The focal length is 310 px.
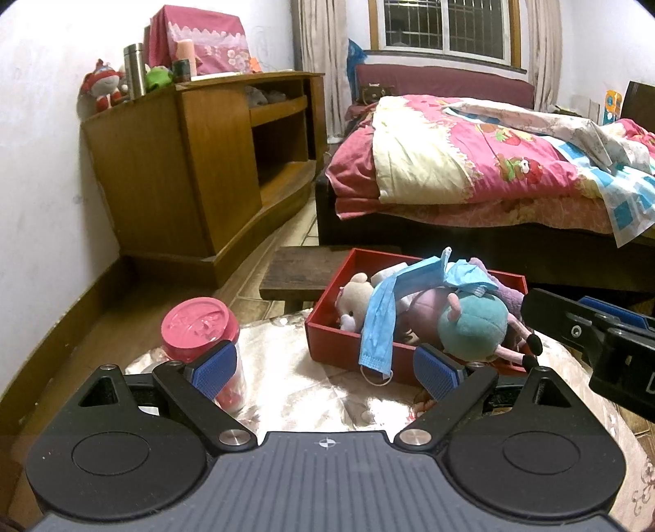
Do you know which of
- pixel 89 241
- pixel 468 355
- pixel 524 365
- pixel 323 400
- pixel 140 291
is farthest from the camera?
pixel 140 291

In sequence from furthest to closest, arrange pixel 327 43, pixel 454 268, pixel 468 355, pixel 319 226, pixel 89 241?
pixel 327 43
pixel 89 241
pixel 319 226
pixel 454 268
pixel 468 355

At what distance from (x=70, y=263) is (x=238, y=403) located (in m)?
0.856

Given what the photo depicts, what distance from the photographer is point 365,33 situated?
87.65 inches

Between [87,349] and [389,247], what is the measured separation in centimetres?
95.6

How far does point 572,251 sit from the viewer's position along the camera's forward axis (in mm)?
550

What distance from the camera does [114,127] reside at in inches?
25.82

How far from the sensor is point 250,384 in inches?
14.47

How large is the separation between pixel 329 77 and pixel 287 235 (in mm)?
1967

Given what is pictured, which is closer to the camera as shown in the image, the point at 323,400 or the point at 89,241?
the point at 323,400

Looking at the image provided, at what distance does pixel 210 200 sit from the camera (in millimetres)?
798

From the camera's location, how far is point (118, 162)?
28.58 inches

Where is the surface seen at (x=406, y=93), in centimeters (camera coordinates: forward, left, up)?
(229.2, -70.3, 161.9)

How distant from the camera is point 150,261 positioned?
0.938 m

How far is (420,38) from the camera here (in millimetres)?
2256

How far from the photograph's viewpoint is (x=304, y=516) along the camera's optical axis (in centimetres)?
3.9

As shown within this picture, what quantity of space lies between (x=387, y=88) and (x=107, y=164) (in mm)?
2292

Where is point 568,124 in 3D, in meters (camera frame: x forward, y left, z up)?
(0.504, -0.592, 0.375)

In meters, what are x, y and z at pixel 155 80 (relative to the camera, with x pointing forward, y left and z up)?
(0.669, 0.512, 0.588)

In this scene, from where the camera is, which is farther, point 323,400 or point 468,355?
point 323,400

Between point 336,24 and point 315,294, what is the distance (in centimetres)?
272.7

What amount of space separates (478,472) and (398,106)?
4.756 ft

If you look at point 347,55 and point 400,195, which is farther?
point 347,55
